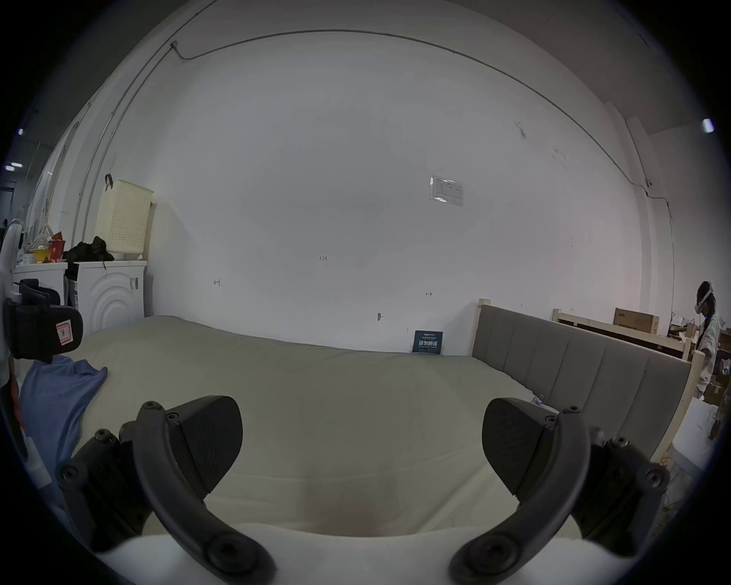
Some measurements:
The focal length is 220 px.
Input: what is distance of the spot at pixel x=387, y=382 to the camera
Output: Its depth is about 76.2cm.
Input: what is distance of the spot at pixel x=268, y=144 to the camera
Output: Its depth is about 103.9cm.
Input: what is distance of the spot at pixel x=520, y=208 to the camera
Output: Its depth is about 120.1cm.
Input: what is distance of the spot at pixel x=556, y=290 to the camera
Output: Its depth is about 128.0cm.
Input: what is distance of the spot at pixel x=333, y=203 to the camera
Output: Its depth is about 110.9cm.
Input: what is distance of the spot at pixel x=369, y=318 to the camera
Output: Its depth is about 117.2cm.
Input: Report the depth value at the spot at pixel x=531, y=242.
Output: Depth: 122.7cm.
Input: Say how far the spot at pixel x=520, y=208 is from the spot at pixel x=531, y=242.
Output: Estimated: 25.7cm.
